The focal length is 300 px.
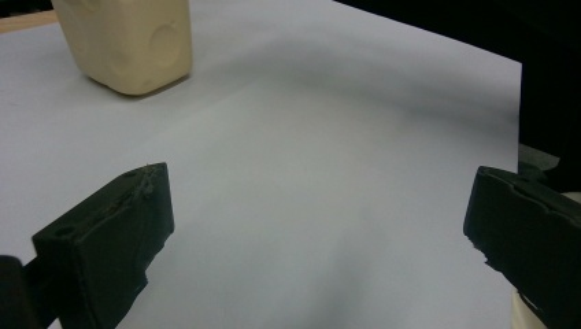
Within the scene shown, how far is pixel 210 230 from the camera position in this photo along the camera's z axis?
0.583 ft

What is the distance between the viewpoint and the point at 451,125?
305 millimetres

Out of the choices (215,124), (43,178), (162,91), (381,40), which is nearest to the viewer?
(43,178)

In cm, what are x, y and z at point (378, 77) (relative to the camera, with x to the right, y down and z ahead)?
(10.8, -10.7, 36.3)

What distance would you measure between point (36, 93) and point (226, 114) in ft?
0.516

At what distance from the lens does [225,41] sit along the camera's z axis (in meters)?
0.374

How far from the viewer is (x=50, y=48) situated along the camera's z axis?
0.991 feet

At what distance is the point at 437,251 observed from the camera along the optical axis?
19.1 cm

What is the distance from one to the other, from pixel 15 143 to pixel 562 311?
289 millimetres

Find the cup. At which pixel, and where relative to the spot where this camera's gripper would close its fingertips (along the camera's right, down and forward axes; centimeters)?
(129,41), offset (-13.1, -10.0, 11.0)

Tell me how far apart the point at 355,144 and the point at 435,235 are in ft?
0.318

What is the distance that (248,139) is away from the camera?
243mm

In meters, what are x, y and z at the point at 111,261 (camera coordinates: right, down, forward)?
(-0.036, 0.020, 0.060)

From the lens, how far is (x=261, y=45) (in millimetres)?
380

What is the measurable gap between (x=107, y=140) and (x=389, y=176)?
0.712 feet

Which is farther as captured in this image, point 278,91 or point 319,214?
point 278,91

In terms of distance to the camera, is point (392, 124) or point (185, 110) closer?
point (185, 110)

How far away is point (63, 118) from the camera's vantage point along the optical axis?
0.229 metres
